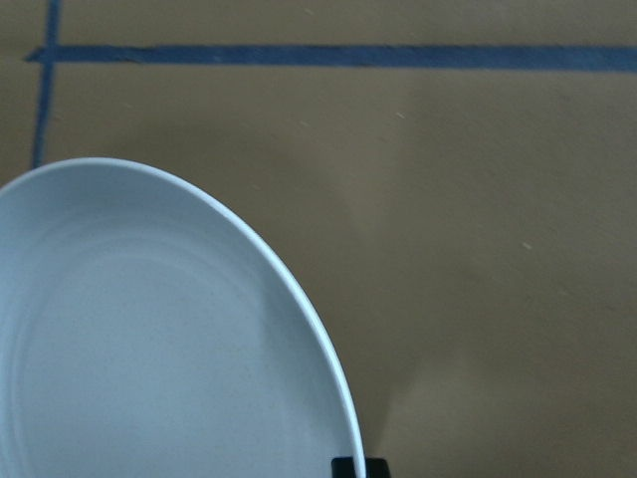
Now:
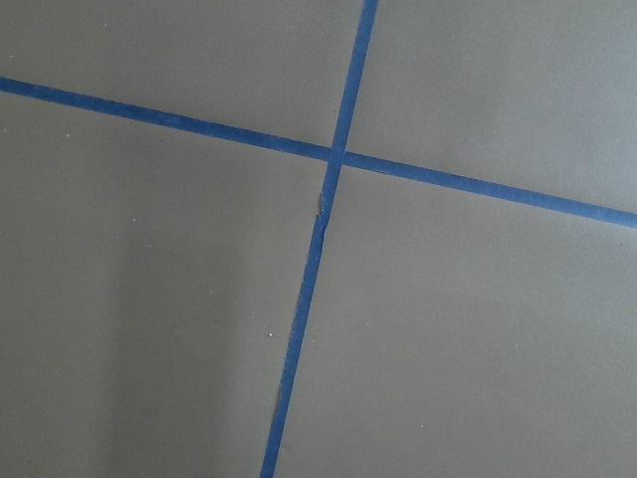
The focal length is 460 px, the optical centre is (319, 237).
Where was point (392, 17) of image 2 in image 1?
out of view
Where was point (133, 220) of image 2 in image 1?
[528, 246]
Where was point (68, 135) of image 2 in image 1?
[406, 118]
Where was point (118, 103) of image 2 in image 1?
[489, 50]
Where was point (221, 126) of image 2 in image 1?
out of view
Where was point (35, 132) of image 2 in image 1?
[354, 122]
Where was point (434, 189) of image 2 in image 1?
out of view
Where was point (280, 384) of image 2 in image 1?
out of view
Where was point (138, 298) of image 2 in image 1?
[546, 387]
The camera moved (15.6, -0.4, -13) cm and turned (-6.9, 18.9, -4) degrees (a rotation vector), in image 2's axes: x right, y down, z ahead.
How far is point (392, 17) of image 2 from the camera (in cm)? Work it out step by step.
In image 1: out of view, so can't triangulate
Estimated depth ≈ 32.6 cm
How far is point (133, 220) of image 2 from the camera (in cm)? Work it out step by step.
In image 1: (528, 246)
Lens distortion: small
With the camera's turn undone = (528, 246) rotated by (6.9, -18.9, 4) degrees = (365, 200)
Disparity in x = 365 − 133 = 232 px
Pixels from centre = 365 − 319 = 46 px
Depth = (focal length × move right − pixels from centre × move ahead) ÷ disparity = (460 × 15.6 − 46 × (-13)) ÷ 232 = (7176 − (-598)) ÷ 232 = 7774 ÷ 232 = 33.5 cm
